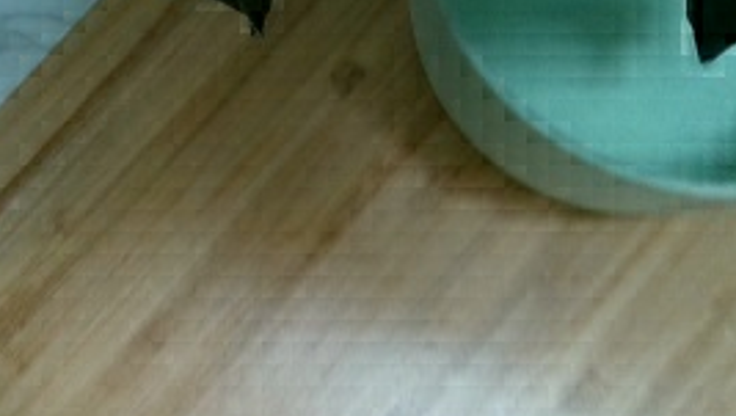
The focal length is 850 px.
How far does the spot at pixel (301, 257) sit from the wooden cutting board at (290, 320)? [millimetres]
16

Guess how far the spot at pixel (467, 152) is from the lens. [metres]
0.220

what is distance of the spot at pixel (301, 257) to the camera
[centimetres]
21.3

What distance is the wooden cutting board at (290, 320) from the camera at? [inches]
8.3

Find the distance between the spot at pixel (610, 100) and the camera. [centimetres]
22.2

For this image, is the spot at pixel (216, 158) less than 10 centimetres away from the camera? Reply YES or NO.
NO

